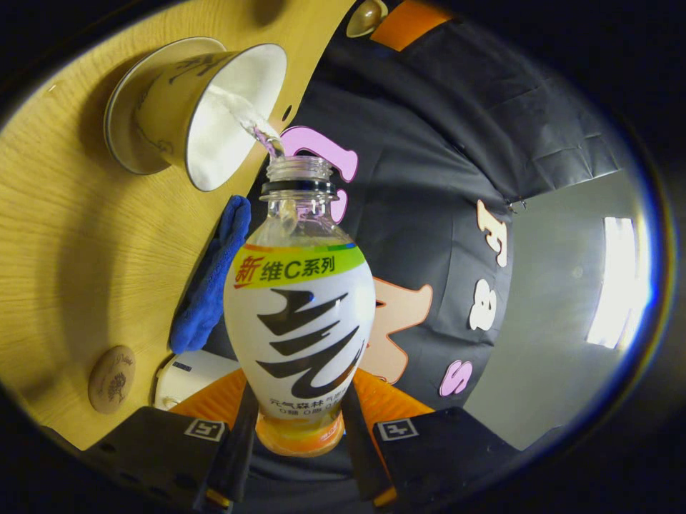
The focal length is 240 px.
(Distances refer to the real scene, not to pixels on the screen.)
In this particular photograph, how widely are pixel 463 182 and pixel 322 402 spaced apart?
1220 millimetres

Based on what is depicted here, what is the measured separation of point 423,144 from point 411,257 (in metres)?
0.574

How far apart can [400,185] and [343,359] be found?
0.886 metres

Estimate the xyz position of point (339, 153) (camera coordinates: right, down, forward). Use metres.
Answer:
(0.002, -0.422, 0.756)

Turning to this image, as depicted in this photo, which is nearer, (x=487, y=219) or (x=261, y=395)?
(x=261, y=395)

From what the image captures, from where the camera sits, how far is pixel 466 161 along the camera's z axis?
961 millimetres

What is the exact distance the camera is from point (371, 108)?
0.727m

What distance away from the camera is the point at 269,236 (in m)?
0.079

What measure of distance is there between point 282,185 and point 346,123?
86.5 centimetres

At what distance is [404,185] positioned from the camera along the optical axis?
2.825 feet

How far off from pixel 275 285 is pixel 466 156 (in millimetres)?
1241

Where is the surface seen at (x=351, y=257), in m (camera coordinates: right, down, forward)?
(0.003, 0.000, 0.082)

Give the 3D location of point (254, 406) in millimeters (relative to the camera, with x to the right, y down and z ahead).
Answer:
(-36, 77, 77)

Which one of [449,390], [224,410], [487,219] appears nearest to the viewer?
[224,410]

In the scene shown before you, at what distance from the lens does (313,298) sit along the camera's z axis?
70 mm

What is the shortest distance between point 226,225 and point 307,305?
1.288ft

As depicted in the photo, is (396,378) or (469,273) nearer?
(396,378)

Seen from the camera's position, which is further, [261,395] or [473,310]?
[473,310]

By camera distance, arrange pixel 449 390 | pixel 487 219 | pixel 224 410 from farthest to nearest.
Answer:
pixel 487 219, pixel 449 390, pixel 224 410

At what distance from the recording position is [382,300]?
0.708 meters

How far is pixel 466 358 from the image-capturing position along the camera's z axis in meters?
0.885

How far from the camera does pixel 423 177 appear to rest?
90.6 cm

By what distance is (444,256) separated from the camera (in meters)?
0.876
